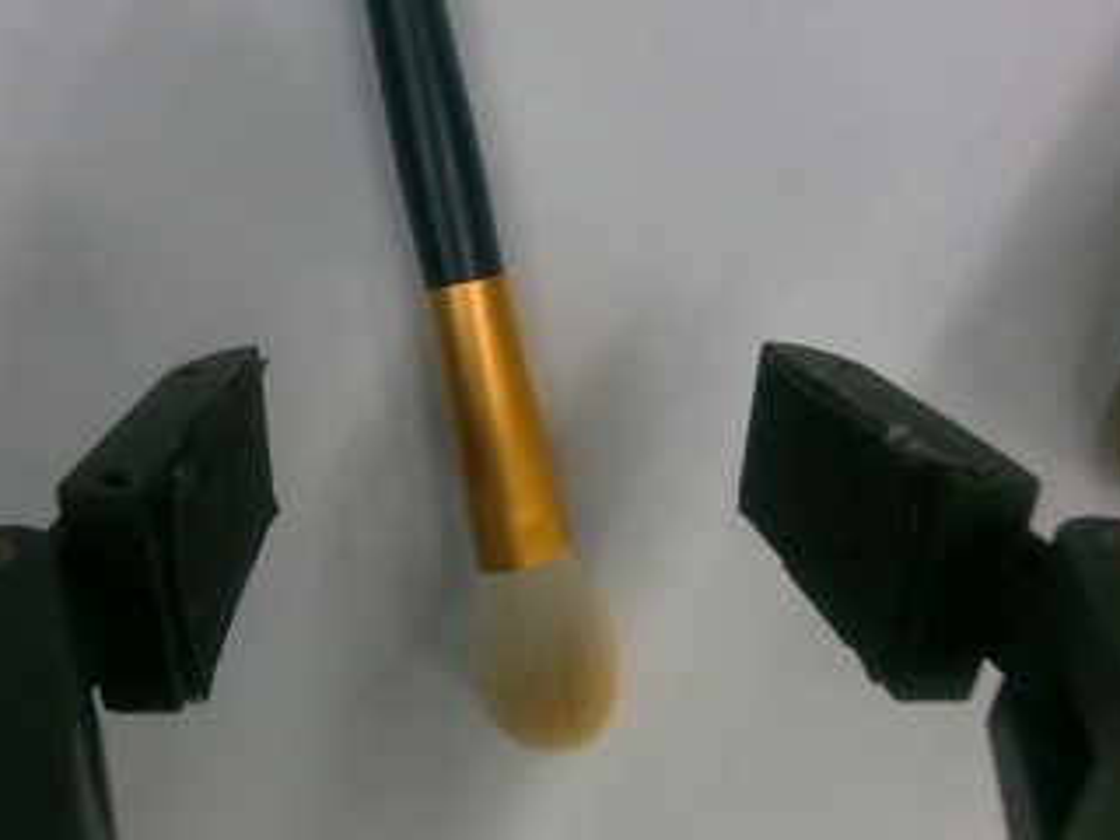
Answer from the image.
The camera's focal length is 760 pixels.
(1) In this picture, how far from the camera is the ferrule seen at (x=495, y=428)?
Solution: 11.6 cm
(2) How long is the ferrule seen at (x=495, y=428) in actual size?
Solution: 4.5 cm
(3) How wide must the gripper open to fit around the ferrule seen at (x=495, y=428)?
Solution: 1.4 cm
